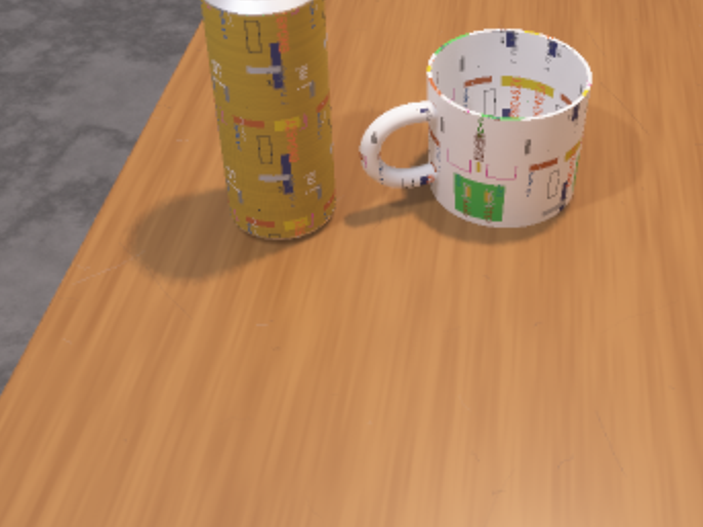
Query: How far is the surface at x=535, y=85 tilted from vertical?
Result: Approximately 1°
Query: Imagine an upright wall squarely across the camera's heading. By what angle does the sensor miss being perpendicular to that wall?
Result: Approximately 46°
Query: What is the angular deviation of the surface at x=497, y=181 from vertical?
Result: Approximately 2°
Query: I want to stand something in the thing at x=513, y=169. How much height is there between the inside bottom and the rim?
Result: Approximately 6.1 cm
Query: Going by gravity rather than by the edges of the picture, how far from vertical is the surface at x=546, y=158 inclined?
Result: Approximately 2°
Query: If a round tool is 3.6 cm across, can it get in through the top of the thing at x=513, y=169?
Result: Yep
